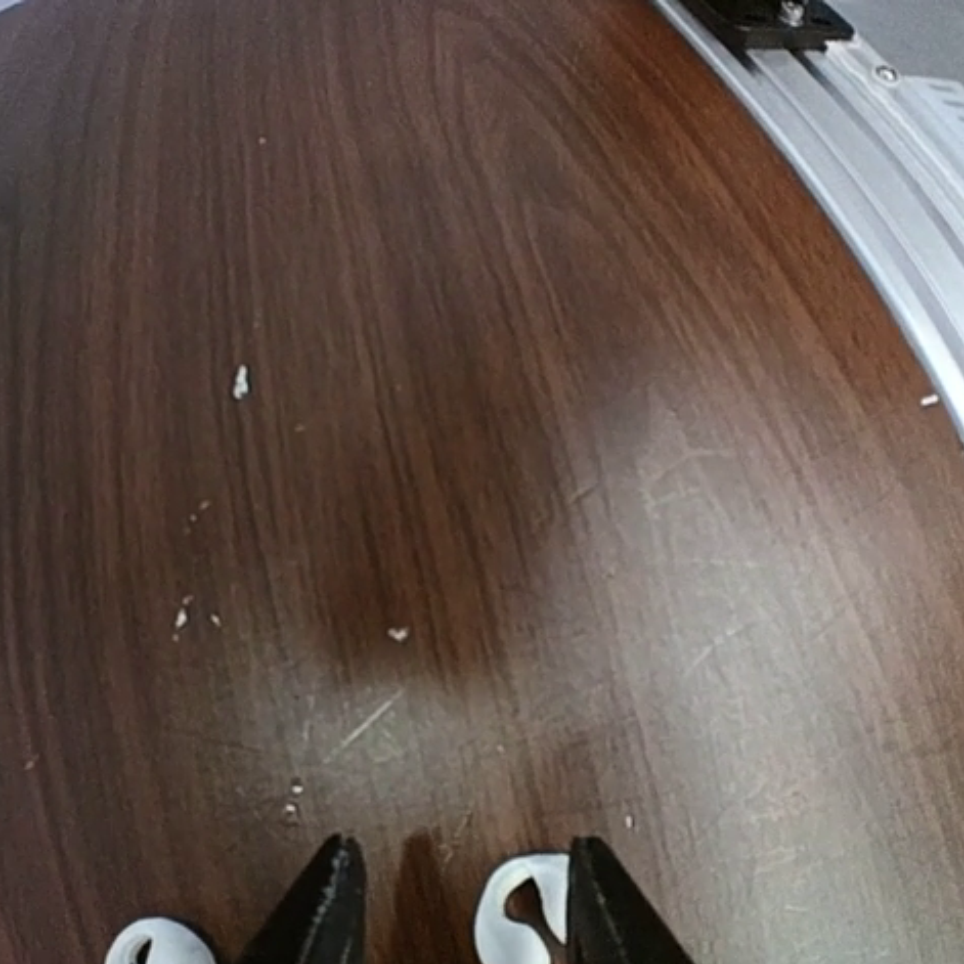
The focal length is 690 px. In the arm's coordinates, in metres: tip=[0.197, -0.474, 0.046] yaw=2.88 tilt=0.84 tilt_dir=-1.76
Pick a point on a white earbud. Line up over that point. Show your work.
White earbud: pixel (156, 950)
Going straight down, the gripper lands at: (479, 850)
Error right in the picture ≈ -0.063 m
Error up in the picture ≈ -0.025 m
Picture right, in the arm's axes = (cos(yaw), sin(yaw)) = (cos(2.88), sin(2.88)) = (-0.966, 0.259)
Picture up, in the arm's axes = (-sin(yaw), cos(yaw)) = (-0.259, -0.966)
Move = error right · picture right + error up · picture up = -0.063 · (-0.966, 0.259) + (-0.025) · (-0.259, -0.966) = (0.067, 0.008) m
Target = tip + move = (0.197, -0.474) + (0.067, 0.008) = (0.264, -0.466) m
Distance to move = √(0.067² + 0.008²) = 0.067 m
Lined up before moving (within 0.02 m)? 0.067 ≥ 0.02, so no
